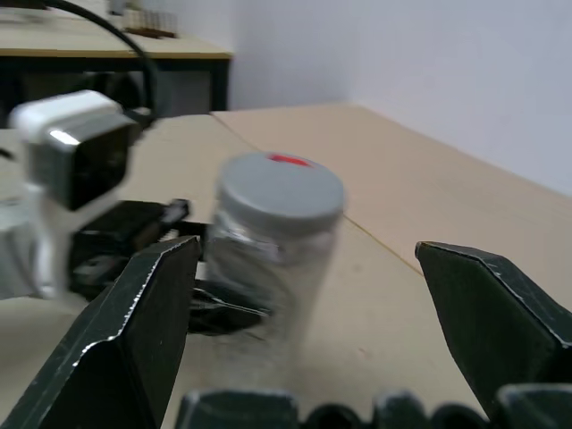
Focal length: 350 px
[request] What is the distance between pixel [38, 245] and pixel [54, 176], measured point to point? Give it in m.
[reply] ~0.047 m
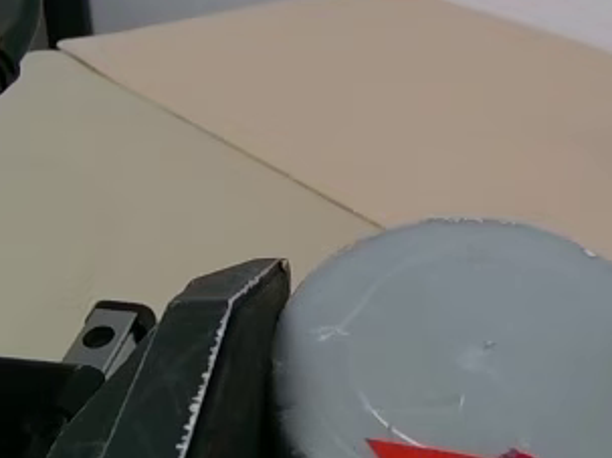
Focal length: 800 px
[request] What is the distance between pixel [293, 380] and the lid at [481, 386], measured point to point? Give it in m.
[reply] ~0.019 m
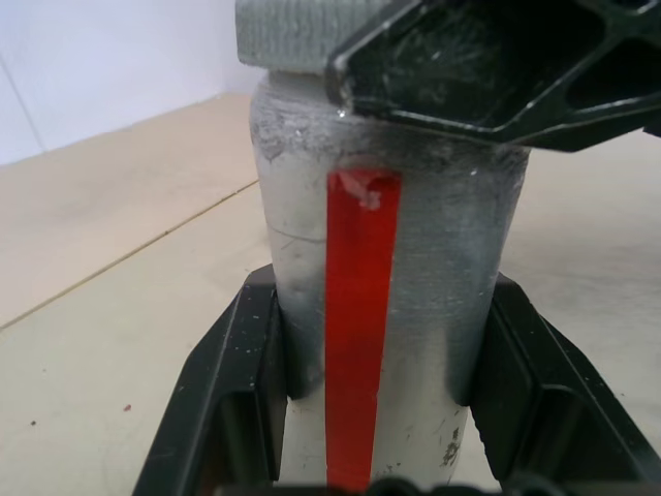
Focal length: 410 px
[request] What is the distance between pixel [40, 406] and the jar at [434, 259], measured point to point? Give it in m.
[reply] ~0.208 m
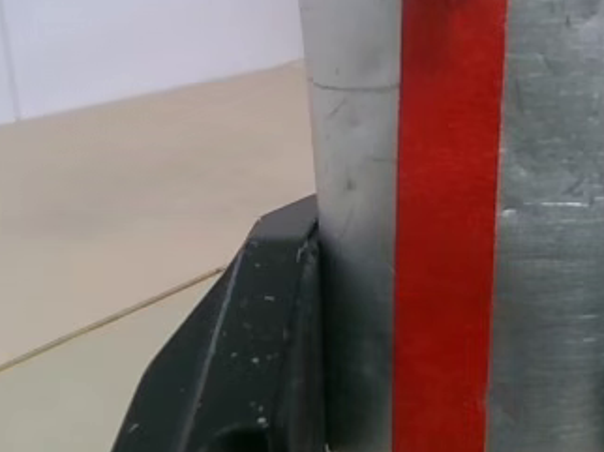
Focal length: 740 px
[request] What is the distance between pixel [520, 152] and the jar at [488, 267], measured point to point? Give it in m.
[reply] ~0.011 m
